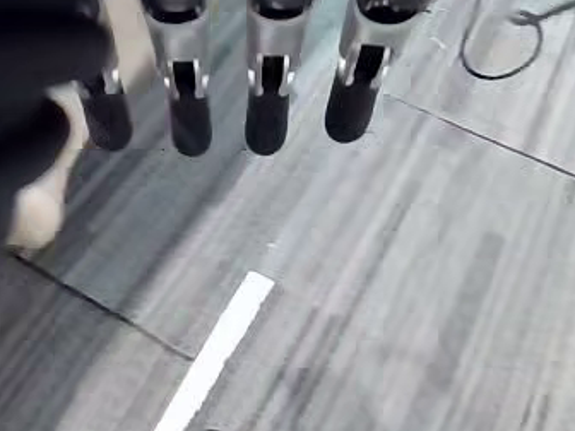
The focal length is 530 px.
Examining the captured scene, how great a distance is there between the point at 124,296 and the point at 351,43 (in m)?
0.507

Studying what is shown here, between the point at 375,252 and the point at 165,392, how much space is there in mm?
290

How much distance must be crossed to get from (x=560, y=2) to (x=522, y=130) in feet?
0.910

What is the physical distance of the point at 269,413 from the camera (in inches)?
21.38

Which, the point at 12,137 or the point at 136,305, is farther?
the point at 136,305

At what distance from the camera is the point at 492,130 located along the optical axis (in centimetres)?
74.3

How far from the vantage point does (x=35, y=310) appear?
56.9cm

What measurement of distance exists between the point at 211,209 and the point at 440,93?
1.181 ft

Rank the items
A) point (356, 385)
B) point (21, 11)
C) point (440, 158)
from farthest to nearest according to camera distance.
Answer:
1. point (440, 158)
2. point (356, 385)
3. point (21, 11)

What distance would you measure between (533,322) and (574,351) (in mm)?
51

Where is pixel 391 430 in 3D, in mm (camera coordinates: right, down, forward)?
(107, 223, 544)

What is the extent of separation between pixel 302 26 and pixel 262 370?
18.36 inches

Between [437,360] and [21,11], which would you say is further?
[437,360]

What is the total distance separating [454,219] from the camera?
2.199 ft

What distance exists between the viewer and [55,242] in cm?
61.5

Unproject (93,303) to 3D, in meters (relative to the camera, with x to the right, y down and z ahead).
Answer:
(-0.219, 0.100, 0.588)

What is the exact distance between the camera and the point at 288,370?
56.6 cm

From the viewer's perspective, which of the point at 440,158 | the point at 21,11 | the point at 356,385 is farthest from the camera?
the point at 440,158

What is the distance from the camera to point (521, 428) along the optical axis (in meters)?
0.553

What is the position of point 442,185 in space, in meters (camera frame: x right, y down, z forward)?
(0.195, -0.036, 0.693)

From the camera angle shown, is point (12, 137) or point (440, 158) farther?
point (440, 158)

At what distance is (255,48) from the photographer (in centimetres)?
16.1

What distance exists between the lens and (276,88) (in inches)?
6.90
